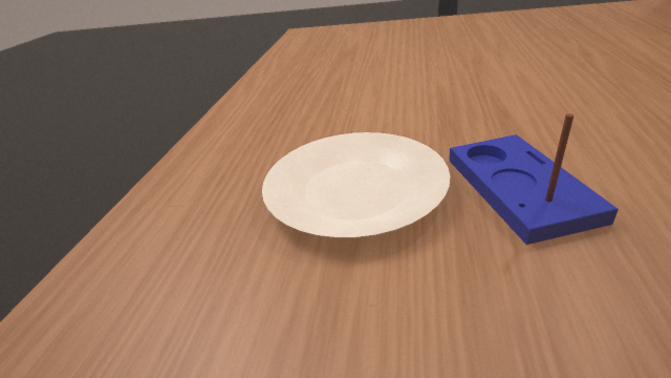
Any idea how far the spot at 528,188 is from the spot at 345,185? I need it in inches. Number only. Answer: 6.0
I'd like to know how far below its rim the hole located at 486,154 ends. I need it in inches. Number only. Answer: 0.4
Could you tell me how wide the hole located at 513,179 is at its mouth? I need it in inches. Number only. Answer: 1.3
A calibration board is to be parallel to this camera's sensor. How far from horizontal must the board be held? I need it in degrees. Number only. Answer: 56
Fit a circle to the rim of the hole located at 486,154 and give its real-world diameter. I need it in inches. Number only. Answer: 1.3
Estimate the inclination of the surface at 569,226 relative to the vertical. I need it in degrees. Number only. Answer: 1
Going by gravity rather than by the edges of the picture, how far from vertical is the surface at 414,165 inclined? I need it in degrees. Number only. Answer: 68
